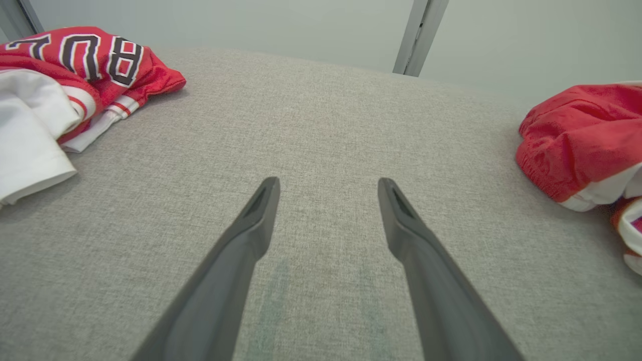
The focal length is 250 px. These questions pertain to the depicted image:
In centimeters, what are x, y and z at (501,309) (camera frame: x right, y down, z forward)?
(10.4, 7.9, 13.7)

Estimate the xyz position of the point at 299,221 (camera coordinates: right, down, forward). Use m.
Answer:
(-0.014, 0.032, 0.160)

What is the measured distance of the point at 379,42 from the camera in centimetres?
60.4

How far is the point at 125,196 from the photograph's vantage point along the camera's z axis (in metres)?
0.159

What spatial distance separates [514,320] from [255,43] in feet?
2.283

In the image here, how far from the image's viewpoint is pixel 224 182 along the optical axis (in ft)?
0.572

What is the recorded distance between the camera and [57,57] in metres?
0.175

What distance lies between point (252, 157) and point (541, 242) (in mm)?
221

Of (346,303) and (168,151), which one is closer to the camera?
(346,303)

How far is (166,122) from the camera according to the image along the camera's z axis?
0.700 ft

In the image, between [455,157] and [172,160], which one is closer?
[172,160]

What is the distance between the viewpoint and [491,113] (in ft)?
0.982

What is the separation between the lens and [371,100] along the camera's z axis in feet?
0.918

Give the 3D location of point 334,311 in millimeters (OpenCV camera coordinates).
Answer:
(7, 73, 129)

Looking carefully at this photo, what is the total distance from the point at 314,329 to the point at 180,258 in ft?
0.274

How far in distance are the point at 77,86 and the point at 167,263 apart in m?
0.160

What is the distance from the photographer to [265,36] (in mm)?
606

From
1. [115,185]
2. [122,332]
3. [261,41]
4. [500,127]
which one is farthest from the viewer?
[261,41]

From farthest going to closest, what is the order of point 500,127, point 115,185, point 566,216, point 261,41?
point 261,41 → point 500,127 → point 566,216 → point 115,185

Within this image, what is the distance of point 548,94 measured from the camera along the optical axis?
2.172 ft

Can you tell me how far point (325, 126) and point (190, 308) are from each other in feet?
0.641

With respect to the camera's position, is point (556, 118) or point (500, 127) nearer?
point (556, 118)

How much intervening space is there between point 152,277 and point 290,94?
0.687 ft
